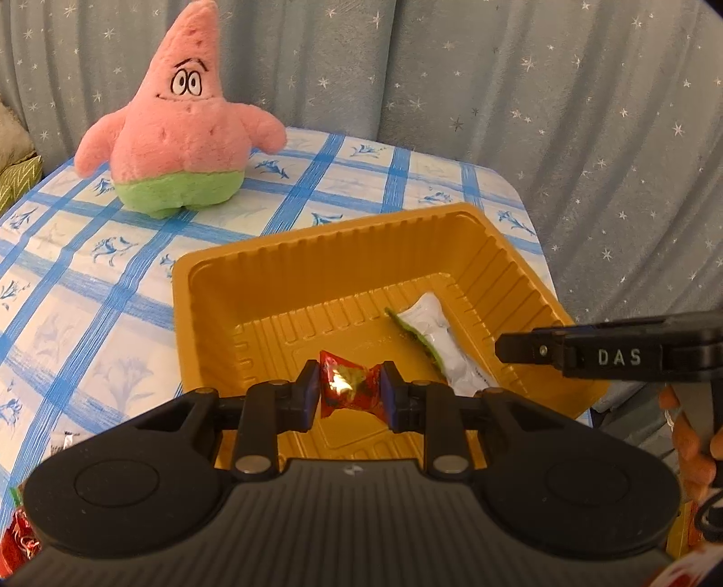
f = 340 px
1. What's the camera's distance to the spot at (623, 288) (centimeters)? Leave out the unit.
66.5
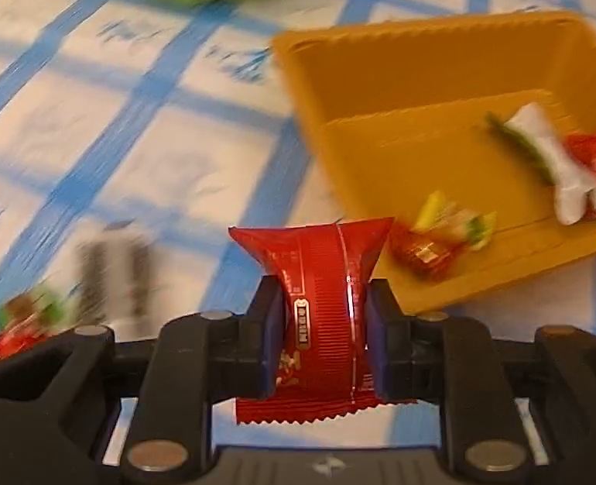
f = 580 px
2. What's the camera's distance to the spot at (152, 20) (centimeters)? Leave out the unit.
46.8
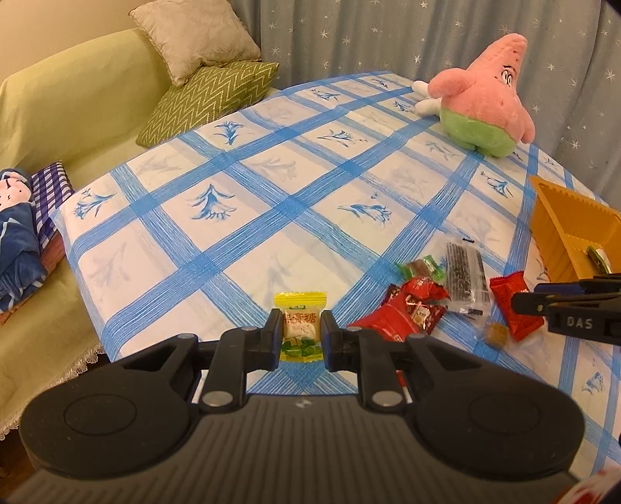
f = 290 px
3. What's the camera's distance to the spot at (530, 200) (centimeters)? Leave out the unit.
36.3
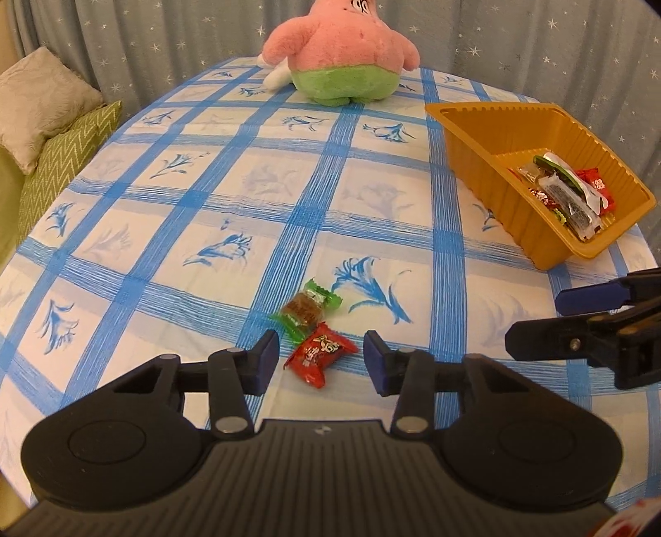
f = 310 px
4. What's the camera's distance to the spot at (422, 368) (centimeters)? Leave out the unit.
8.5
